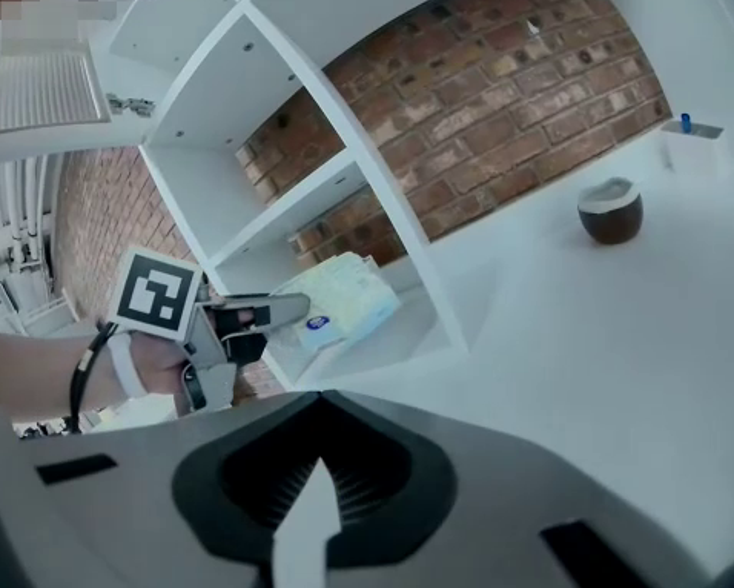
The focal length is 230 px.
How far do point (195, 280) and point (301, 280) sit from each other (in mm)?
133

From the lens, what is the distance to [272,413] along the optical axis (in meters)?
0.082

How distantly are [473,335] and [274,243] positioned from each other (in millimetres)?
406

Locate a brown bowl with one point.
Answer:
(608, 211)

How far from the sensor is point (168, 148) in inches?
10.54

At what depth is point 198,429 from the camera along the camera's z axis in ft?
0.185

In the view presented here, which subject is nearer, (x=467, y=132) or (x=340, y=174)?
(x=340, y=174)

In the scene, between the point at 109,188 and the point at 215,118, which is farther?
the point at 109,188

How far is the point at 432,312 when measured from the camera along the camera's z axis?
367mm

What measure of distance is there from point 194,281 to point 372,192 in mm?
461

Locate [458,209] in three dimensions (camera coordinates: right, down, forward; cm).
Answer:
(20.9, -18.5, 50.0)

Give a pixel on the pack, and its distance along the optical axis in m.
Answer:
(347, 297), 0.268 m

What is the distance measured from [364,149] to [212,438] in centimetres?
23.9

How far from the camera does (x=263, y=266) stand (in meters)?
0.407

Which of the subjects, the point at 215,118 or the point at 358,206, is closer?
the point at 215,118

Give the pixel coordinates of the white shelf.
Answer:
[290, 91]

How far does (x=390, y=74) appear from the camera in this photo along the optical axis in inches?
15.60

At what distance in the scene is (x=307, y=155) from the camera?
498mm

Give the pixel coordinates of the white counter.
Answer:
[596,335]

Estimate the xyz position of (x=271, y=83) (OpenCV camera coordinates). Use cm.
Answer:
(-15.3, -37.8, 29.8)

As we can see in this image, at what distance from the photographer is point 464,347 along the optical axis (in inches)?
10.46
